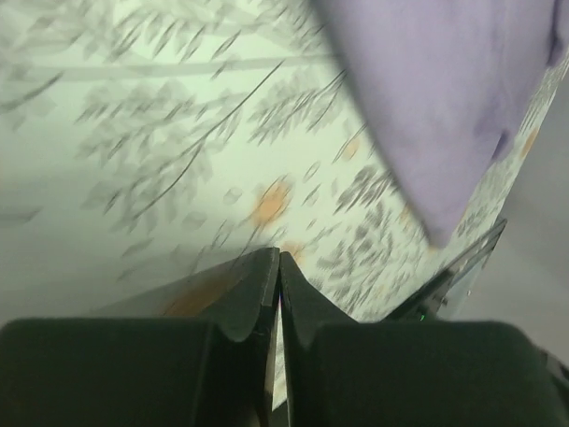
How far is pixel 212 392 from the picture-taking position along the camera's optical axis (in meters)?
0.037

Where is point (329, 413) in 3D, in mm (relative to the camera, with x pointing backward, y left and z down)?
(-29, -4, 16)

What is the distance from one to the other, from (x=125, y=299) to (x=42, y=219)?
0.121 ft

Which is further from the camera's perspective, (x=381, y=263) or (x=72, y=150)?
(x=381, y=263)

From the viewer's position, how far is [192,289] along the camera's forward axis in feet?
0.414

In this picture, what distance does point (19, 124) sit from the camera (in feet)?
0.229

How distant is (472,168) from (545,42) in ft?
0.441

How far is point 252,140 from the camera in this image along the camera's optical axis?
0.116m

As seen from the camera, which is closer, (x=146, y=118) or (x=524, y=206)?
(x=146, y=118)

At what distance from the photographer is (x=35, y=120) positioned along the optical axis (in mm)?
72

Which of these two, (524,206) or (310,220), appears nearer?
(310,220)

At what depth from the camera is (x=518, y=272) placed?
22.09 inches

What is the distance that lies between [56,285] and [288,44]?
0.091 metres

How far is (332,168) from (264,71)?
0.060 metres

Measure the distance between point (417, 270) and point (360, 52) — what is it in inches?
9.51

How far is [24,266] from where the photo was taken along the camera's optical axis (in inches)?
3.24

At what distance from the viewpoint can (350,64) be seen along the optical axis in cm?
13.0

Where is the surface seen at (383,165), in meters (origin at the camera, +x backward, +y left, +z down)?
(-0.189, -0.051, -0.025)

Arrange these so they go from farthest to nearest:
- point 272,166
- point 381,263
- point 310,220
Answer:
point 381,263
point 310,220
point 272,166

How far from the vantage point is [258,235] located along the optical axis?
140mm

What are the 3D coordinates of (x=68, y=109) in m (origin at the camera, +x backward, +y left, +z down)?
(-0.075, 0.045, -0.021)

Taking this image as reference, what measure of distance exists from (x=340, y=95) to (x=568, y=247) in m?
0.530

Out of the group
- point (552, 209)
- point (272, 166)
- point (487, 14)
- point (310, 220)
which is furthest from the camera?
point (552, 209)
